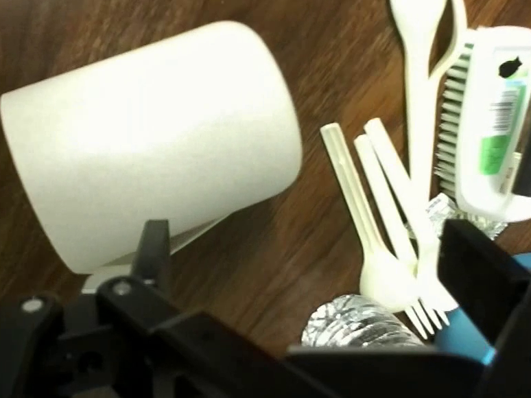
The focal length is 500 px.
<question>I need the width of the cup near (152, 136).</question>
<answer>100 mm.</answer>
